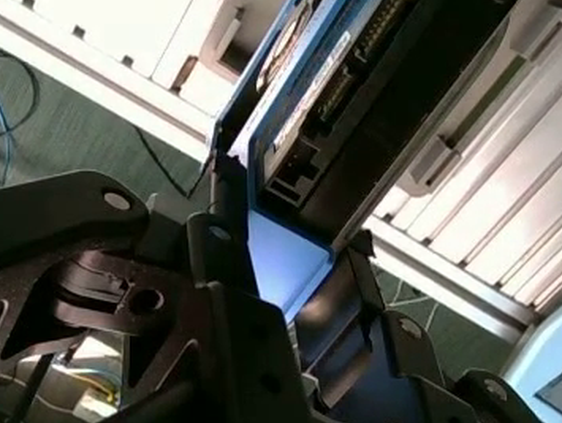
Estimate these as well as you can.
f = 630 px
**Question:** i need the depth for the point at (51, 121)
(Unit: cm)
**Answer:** Roughly 131.8 cm

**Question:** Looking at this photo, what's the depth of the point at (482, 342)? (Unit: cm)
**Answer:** Roughly 159.3 cm

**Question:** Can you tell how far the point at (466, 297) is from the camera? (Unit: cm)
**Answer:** Roughly 55.5 cm

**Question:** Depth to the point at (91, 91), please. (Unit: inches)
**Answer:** Roughly 18.4 in

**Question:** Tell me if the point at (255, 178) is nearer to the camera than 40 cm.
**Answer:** Yes

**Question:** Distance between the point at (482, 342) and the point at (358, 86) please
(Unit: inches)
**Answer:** Roughly 62.0 in

